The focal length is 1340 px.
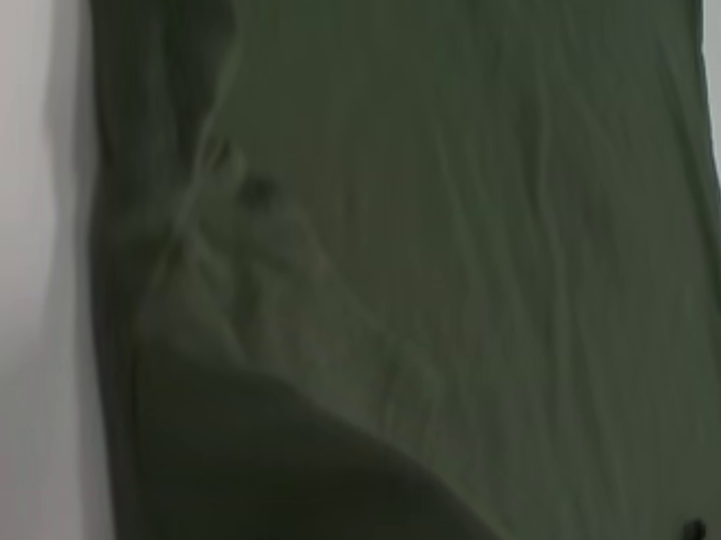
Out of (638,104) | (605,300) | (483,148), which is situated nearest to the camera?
(483,148)

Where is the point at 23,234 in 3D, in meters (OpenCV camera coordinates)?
(-0.057, -0.006, 0.231)

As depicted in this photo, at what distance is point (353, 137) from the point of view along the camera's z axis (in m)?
0.351

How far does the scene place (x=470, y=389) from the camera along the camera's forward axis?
0.378 metres

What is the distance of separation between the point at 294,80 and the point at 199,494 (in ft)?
0.418

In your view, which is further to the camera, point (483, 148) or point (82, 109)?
point (483, 148)

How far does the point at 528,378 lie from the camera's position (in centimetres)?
42.0

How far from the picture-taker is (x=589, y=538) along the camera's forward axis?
17.05 inches

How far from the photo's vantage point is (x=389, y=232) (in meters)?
0.356

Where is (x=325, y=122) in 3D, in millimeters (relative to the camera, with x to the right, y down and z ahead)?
(-9, -37, 338)

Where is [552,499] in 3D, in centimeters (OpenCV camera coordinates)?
(5.9, 7.1, 41.2)

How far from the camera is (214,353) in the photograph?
0.800 feet

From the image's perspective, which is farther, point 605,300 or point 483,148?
point 605,300

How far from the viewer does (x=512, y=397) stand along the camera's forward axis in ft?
1.323

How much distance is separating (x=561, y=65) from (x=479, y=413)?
0.199 metres

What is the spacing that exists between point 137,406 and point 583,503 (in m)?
0.231

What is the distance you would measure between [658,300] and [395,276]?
0.835 feet

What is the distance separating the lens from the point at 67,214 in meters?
0.243

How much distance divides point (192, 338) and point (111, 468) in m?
0.027

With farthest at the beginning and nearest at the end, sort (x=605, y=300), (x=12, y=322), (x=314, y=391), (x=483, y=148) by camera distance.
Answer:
1. (x=605, y=300)
2. (x=483, y=148)
3. (x=314, y=391)
4. (x=12, y=322)

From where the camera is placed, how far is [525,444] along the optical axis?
1.328 feet

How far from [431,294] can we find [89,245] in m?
0.141
